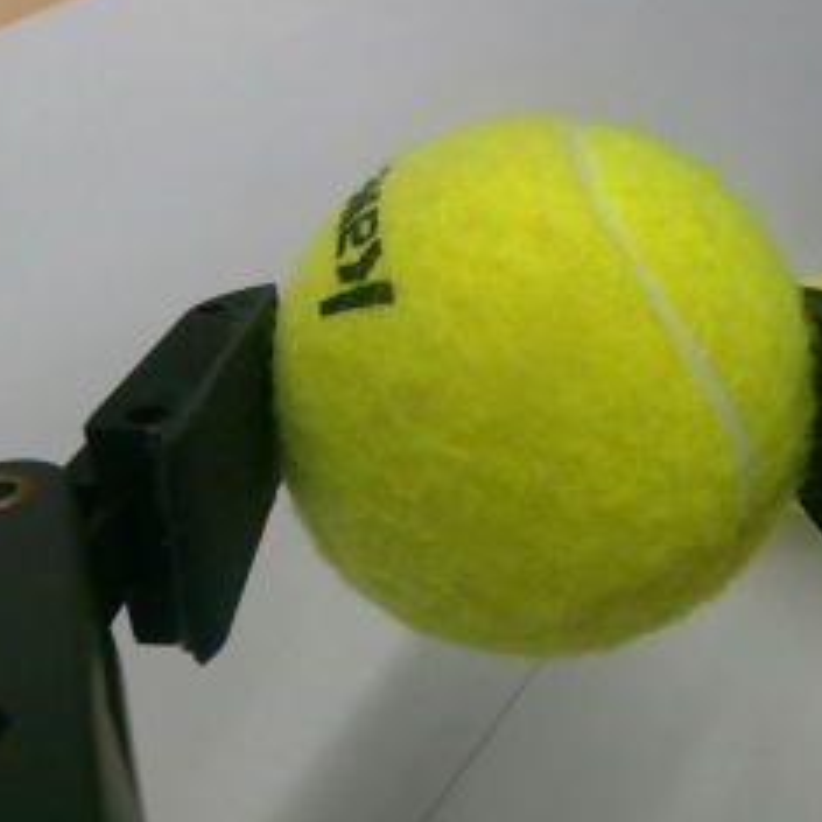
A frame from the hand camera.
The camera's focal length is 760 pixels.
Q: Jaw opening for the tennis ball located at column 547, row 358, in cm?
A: About 6.3 centimetres.
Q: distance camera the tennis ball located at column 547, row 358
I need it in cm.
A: About 7.7 centimetres.
